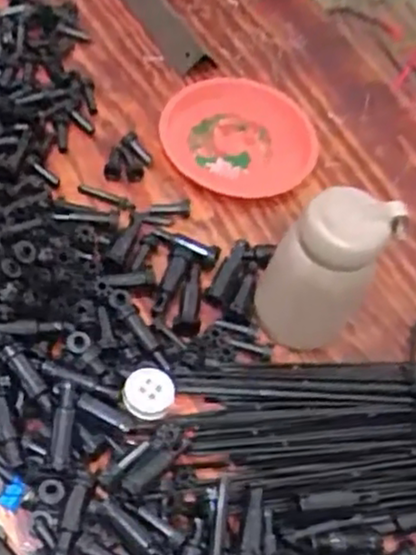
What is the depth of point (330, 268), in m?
0.55
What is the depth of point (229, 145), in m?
0.74
